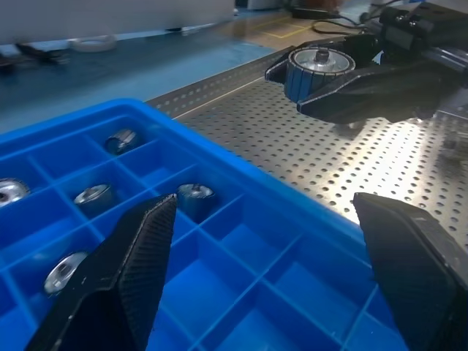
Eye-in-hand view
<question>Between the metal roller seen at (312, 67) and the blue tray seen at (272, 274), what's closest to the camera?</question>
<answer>The metal roller</answer>
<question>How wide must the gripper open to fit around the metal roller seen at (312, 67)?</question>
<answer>0.035 m</answer>
